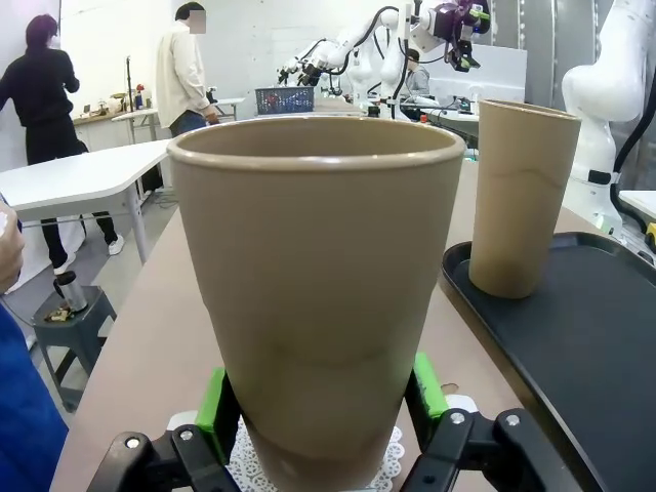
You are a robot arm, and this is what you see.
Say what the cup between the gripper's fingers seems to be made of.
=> It seems to be made of smooth, glossy plastic.
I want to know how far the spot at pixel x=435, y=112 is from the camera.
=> 207.6 centimeters
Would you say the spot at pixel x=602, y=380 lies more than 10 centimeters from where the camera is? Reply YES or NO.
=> YES
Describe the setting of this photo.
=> It looks like a robotics lab or workshop with white robot arms, tables and people in the background.
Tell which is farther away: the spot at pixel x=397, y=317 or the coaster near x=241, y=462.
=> the coaster near x=241, y=462
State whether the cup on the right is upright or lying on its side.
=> The cup on the right is upright.
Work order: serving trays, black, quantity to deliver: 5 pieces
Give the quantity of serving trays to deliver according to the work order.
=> The work order lists 5 pieces to deliver.
